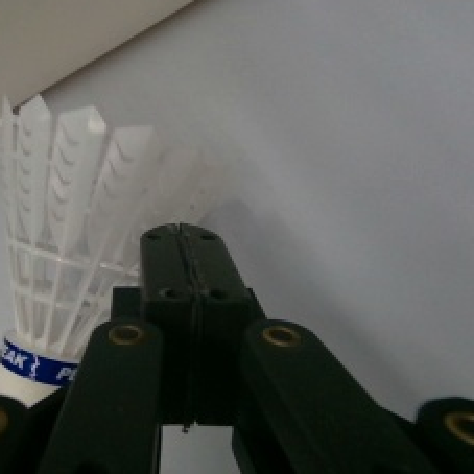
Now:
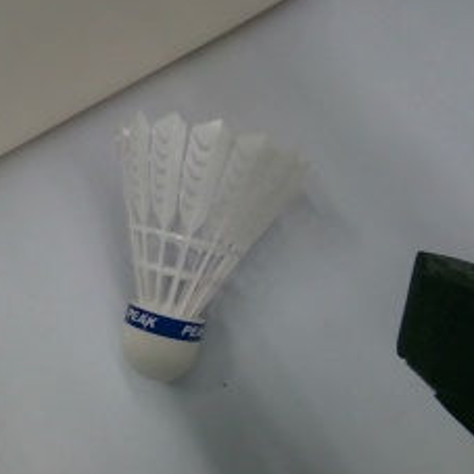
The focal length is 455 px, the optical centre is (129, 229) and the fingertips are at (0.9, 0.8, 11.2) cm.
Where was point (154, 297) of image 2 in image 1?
[28, 330]
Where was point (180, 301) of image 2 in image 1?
[58, 336]
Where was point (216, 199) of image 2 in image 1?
[91, 208]
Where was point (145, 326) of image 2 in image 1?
[13, 367]
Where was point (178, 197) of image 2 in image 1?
[46, 205]
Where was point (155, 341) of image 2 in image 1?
[23, 386]
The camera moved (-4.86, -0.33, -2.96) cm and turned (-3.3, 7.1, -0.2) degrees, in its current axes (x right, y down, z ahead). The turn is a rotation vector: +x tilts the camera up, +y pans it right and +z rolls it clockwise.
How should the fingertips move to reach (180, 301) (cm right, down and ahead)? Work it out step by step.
Match in image 1: (58, 336)
Lens distortion: small
Corrected for the turn = (58, 336) rotated by (3.3, -7.1, 0.2) degrees = (0, 311)
Parallax in x = 0 - 180 = -180 px
Pixels from centre = 0 - 129 = -129 px
Depth = (focal length · move right - pixels from centre · move ahead) / parallax = (455 · (-4.86) - (-129) · (-2.96)) / (-180) = (-2211.3 - 381.84) / (-180) = -2593.14 / (-180) = 14.4 cm
Right of the camera = (x - centre x) · depth / focal length = (180 - 129) · 14.4 / 455 = 1.6 cm
Down from the camera = (y - centre y) · depth / focal length = (301 - 229) · 14.4 / 455 = 2.3 cm
From the fingertips = (right, down, depth) - fingertips = (1.6, 2.3, 14.4) - (0.9, 0.8, 11.2) = (0.7, 1.5, 3.2) cm
Between the fingers? no
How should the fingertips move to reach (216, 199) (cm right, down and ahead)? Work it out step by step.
Match in image 1: (91, 208)
Lens distortion: small
Corrected for the turn = (91, 208) rotated by (3.3, -7.1, 0.2) degrees = (33, 181)
Parallax in x = 33 - 216 = -183 px
Pixels from centre = 33 - 129 = -96 px
Depth = (focal length · move right - pixels from centre · move ahead) / parallax = (455 · (-4.86) - (-96) · (-2.96)) / (-183) = (-2211.3 - 284.16) / (-183) = -2495.46 / (-183) = 13.6 cm
Right of the camera = (x - centre x) · depth / focal length = (216 - 129) · 13.6 / 455 = 2.6 cm
Down from the camera = (y - centre y) · depth / focal length = (199 - 229) · 13.6 / 455 = -0.9 cm
From the fingertips = (right, down, depth) - fingertips = (2.6, -0.9, 13.6) - (0.9, 0.8, 11.2) = (1.7, -1.7, 2.4) cm
Between the fingers? no
